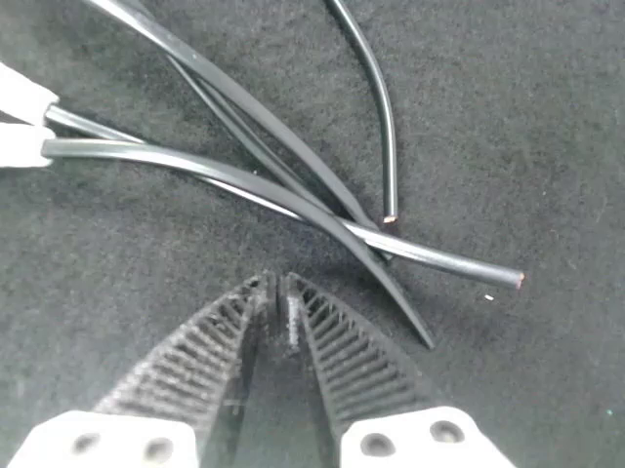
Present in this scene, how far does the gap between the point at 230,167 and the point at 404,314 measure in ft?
0.213

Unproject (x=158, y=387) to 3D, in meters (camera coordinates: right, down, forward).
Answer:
(-0.028, 0.031, 0.085)

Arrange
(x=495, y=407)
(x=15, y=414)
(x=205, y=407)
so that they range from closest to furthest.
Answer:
(x=205, y=407)
(x=15, y=414)
(x=495, y=407)

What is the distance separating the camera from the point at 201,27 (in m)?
0.129

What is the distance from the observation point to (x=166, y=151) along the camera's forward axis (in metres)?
0.104

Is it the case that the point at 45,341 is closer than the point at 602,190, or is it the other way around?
the point at 45,341

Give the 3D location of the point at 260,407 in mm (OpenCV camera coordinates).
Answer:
(-13, 52, 128)

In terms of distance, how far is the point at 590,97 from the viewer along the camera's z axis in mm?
146

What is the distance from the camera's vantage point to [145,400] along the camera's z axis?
0.082m

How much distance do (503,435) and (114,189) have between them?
0.138m

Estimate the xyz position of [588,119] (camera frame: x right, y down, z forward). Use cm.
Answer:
(9.2, -3.6, 14.6)

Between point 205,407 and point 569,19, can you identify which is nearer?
point 205,407

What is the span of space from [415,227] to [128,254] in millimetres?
84

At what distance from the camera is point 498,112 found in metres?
0.141

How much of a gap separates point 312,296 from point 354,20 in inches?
3.28

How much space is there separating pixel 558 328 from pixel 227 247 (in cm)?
10.7

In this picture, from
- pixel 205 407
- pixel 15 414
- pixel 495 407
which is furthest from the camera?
pixel 495 407

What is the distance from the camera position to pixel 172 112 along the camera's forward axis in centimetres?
12.6

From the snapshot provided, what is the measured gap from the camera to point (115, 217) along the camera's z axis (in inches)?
4.85

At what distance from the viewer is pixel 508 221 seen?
0.141m

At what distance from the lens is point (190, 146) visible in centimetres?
12.7

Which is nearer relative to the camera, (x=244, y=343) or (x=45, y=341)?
(x=244, y=343)

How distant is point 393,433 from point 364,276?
0.202 ft
